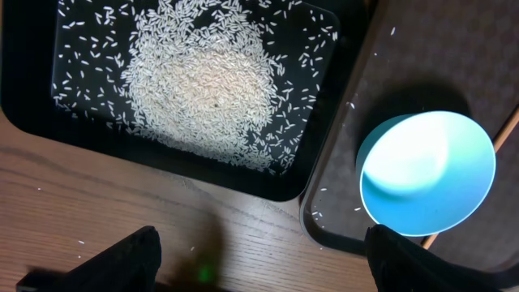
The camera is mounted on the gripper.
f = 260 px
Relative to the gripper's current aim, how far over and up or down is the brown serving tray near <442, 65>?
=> 6.8 inches right and 1.3 inches up
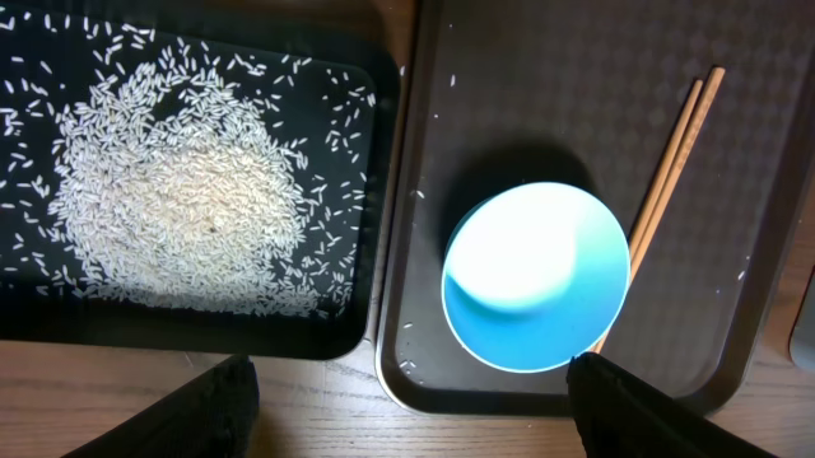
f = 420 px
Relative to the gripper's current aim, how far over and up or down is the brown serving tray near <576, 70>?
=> 4.4 inches right and 1.8 inches up
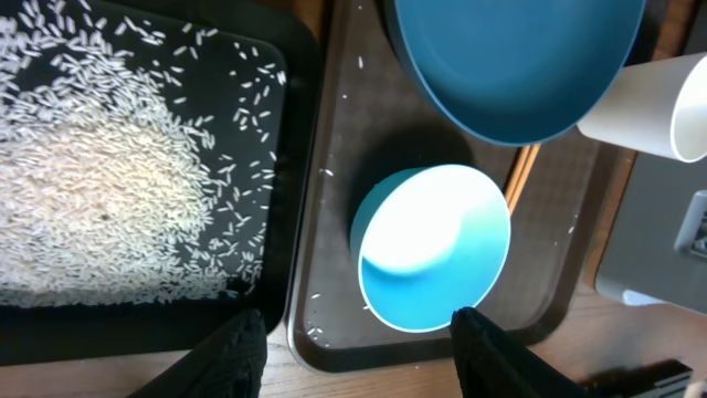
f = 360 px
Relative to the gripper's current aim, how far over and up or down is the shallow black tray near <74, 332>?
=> 6.1 inches left and 3.2 inches down
